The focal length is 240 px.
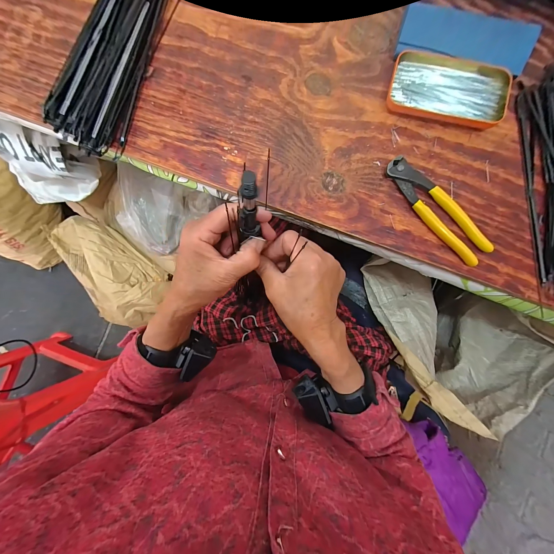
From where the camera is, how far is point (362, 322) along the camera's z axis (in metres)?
0.509

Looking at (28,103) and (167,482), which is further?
(28,103)

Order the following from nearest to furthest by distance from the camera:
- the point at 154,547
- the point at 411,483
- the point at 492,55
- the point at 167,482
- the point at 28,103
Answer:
the point at 154,547, the point at 167,482, the point at 411,483, the point at 492,55, the point at 28,103

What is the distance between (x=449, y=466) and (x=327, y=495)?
2.029 ft

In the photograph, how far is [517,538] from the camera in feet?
1.969

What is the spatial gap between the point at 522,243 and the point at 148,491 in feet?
1.533

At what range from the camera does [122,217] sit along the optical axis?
67.5 cm

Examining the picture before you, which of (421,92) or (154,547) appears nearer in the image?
(154,547)

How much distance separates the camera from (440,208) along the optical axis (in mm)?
313

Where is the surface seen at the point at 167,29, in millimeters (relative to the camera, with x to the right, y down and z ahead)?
(-154, -347, 338)

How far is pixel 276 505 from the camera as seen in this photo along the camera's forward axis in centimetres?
17.9

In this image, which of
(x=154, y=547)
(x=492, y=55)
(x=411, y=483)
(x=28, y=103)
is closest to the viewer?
(x=154, y=547)

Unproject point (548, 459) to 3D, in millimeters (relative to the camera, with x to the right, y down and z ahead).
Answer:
(671, 451, 595)

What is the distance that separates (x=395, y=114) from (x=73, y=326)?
1.385 meters

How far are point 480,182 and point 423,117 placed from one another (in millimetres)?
114

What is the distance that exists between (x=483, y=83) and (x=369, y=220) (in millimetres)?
221

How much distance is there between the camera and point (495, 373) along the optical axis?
47.0 cm

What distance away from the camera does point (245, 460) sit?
0.212 m

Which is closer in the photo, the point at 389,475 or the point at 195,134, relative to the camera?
the point at 389,475

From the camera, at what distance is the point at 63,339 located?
0.999 metres

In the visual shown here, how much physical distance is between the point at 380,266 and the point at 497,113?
0.951 ft

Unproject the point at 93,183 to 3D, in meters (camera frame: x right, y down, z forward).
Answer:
(-0.503, -0.256, 0.661)

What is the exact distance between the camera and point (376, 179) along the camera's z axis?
32.1 cm
